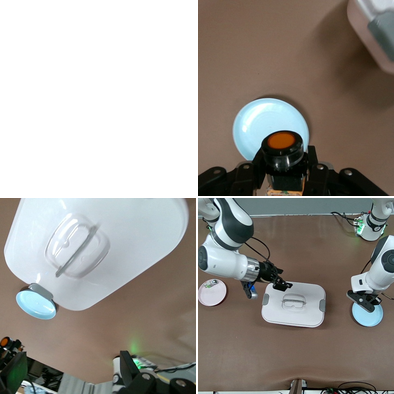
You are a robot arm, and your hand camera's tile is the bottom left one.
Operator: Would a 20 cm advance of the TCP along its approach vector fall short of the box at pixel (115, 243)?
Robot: no
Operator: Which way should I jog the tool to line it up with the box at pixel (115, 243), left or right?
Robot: right
